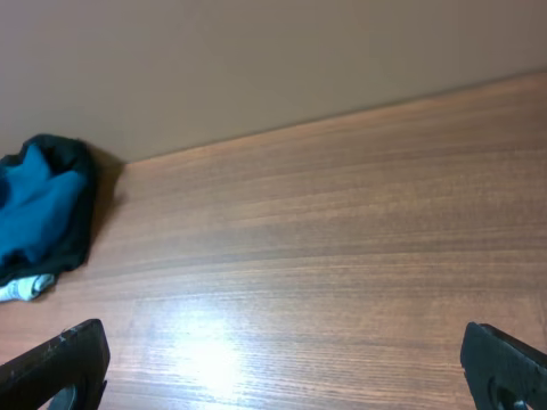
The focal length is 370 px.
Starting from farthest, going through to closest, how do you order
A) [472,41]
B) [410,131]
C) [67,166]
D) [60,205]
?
[67,166]
[60,205]
[410,131]
[472,41]

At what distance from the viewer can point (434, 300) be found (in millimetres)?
360

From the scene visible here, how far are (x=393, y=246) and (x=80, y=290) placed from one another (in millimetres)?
487

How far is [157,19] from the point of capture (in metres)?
0.45

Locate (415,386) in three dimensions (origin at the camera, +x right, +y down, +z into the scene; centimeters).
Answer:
(13.0, 16.6, 32.9)

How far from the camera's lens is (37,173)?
64.8 centimetres

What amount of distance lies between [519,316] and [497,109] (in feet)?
0.84

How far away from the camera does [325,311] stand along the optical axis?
0.40 metres

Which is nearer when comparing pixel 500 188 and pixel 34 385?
pixel 34 385

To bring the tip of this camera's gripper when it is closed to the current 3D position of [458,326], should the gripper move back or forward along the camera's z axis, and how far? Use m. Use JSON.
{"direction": "forward", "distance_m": 0.244}

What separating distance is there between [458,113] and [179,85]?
15.25 inches

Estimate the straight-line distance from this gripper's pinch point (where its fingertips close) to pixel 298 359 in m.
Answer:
0.32

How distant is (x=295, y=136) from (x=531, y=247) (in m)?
0.35

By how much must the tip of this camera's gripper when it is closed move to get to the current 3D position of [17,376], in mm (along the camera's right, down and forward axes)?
(-49, -5, -28)

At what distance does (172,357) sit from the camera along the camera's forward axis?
0.46 m

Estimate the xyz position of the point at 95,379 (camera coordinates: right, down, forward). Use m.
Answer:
(-0.043, 0.042, 0.091)

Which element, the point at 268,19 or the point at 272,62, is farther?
the point at 272,62

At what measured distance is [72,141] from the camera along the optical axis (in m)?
0.69

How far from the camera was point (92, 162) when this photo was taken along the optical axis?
0.71 metres

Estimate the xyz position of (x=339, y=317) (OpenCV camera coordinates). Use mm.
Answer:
(71, 121, 394)

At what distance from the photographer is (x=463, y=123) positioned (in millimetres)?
453

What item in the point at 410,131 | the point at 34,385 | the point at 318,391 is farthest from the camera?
the point at 410,131

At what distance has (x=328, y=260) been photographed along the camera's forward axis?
435mm

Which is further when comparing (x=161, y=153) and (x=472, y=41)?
(x=161, y=153)

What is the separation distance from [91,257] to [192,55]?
37.4cm

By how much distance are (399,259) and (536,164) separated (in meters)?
0.18

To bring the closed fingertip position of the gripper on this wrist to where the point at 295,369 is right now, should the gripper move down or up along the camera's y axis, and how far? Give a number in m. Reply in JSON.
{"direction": "down", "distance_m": 0.137}
